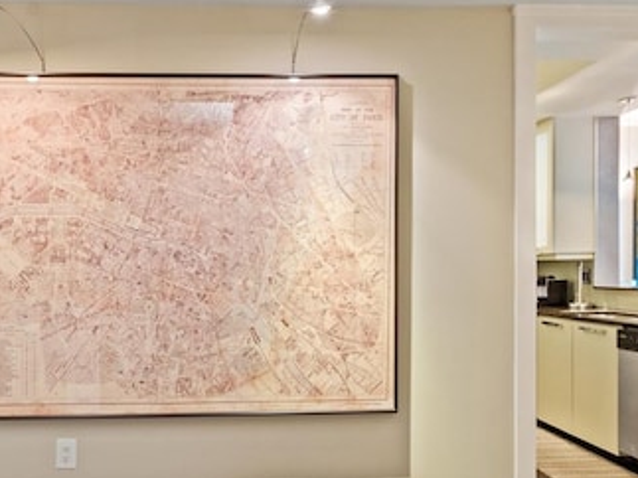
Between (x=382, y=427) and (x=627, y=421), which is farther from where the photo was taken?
(x=627, y=421)

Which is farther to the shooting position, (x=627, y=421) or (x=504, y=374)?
(x=627, y=421)

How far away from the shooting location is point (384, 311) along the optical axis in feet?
9.69

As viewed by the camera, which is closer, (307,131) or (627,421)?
(307,131)

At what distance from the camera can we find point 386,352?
9.65 ft

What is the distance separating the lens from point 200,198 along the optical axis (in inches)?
111

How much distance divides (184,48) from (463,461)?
2244mm

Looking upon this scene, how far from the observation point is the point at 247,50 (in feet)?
9.68

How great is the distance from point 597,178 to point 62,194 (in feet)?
13.9

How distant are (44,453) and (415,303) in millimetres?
1794

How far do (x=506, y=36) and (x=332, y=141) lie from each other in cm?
93

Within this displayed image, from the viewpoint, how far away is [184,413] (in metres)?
2.76

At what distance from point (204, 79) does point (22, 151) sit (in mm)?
849

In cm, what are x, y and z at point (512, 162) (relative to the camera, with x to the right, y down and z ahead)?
(85, -33, 310)

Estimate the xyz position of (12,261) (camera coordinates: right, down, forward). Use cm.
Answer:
(-133, 10, 266)

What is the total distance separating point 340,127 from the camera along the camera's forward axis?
2959 mm

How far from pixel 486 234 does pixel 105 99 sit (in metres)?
1.80

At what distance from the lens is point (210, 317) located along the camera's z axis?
281cm

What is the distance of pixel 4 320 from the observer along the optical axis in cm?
264

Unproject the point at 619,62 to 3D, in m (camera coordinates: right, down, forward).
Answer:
(1.70, -1.00, 4.12)

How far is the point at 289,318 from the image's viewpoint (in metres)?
2.87
